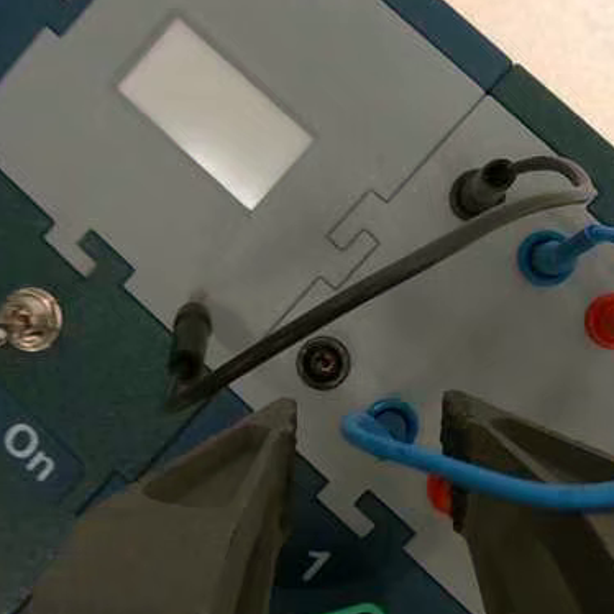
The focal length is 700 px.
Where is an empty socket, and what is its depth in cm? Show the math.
Location: (324, 361)
Opposite edges: (297, 363), (350, 363)
Apparent span = 350 - 297 = 53 px
Actual span ~ 1.3 cm
Distance from the camera = focal length * actual span / apparent span = 700 * 1.3 / 53 = 17.2 cm
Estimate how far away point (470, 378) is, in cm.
17.6
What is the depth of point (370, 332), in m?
0.18
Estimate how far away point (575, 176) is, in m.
0.16
